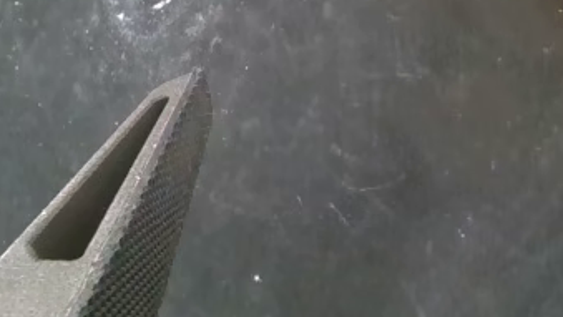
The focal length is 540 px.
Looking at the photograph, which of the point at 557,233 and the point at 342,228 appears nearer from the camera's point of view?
the point at 557,233

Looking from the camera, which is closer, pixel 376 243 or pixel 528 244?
pixel 528 244

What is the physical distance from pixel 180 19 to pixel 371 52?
0.361 feet

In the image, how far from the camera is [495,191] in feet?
0.81

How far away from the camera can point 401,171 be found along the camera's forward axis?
262 mm

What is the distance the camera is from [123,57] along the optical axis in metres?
0.32

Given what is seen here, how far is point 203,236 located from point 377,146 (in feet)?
0.34

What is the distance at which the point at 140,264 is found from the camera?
96 mm

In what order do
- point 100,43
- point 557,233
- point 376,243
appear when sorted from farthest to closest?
point 100,43 → point 376,243 → point 557,233

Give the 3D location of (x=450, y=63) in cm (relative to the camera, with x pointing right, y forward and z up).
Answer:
(8.3, 25.4, 4.6)

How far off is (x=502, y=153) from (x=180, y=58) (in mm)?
179

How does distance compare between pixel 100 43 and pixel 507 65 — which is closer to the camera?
pixel 507 65

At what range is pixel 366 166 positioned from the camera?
26.9cm

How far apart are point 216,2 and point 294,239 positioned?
135 millimetres

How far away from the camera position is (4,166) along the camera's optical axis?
0.34 metres

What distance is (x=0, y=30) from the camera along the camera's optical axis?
0.35 metres

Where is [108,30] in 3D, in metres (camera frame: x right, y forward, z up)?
(-0.097, 0.322, 0.074)

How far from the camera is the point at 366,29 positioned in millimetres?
270

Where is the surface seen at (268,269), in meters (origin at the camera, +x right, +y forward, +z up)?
(-0.005, 0.286, -0.057)

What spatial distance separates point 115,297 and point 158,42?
0.799 ft

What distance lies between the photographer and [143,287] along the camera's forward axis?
9.6cm

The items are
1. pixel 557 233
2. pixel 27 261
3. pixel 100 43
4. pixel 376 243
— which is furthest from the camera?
pixel 100 43
